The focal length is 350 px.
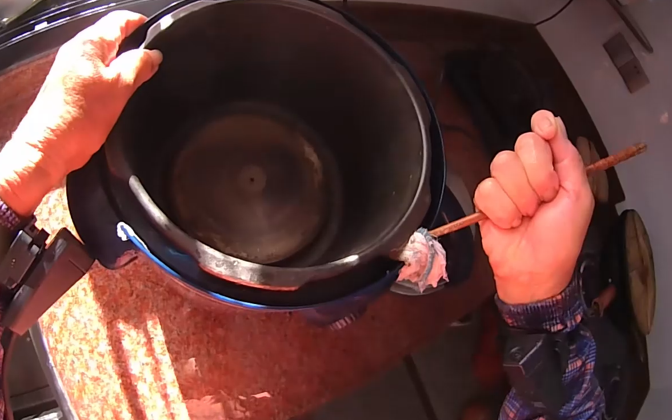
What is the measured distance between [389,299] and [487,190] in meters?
0.314

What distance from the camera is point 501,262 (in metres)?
0.224

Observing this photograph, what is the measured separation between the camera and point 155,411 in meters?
0.335

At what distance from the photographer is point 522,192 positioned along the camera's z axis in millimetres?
207

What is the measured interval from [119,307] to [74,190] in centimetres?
24.5

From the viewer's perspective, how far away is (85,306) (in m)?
0.339

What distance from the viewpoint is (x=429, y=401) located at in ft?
4.270

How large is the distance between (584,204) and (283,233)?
27.9 cm

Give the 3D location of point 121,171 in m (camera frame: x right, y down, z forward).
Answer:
(-0.125, -0.024, 0.178)

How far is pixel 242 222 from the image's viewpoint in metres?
0.342

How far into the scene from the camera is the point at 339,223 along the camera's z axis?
0.401 metres

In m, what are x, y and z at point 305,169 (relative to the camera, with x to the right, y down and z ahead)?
(-0.034, -0.046, 0.393)

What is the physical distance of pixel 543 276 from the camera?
0.671 feet

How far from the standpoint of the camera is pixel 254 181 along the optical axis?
36.1 cm

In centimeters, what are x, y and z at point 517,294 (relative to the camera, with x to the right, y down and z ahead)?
(13.0, 5.8, 22.0)
